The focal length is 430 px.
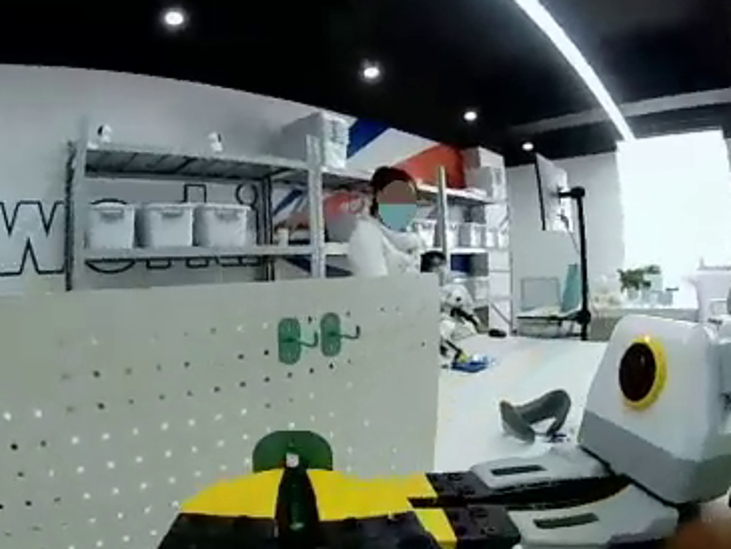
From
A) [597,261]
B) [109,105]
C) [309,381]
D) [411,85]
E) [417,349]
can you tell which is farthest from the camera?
[597,261]

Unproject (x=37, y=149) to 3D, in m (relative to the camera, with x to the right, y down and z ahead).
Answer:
(-1.965, -0.786, 1.928)

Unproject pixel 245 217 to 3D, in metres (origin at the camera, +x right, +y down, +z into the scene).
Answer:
(-0.693, -0.334, 2.377)

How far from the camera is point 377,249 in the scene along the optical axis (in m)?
1.819

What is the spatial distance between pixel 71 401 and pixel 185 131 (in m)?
2.893

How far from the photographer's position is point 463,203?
15.118ft

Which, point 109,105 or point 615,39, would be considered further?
point 615,39

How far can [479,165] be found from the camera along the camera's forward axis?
16.420 ft

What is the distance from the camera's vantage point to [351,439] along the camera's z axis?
1.487 feet

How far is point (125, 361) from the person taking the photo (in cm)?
28.3

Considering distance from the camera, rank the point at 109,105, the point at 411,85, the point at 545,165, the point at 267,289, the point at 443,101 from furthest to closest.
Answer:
the point at 443,101, the point at 411,85, the point at 109,105, the point at 545,165, the point at 267,289

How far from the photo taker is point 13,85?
176.1cm

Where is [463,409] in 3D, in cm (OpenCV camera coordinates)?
(27.0, 35.3, 106.8)

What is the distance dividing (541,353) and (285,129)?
2.462m

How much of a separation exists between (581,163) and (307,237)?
4.547m

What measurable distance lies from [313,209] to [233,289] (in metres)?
2.372

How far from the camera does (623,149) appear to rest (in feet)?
16.411

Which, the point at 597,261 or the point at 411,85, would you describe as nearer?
the point at 411,85

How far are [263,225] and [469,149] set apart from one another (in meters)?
3.227

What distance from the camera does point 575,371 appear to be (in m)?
1.318

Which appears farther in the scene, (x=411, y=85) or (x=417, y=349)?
(x=411, y=85)

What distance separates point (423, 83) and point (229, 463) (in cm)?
422.1

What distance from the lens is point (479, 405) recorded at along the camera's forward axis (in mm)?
1083
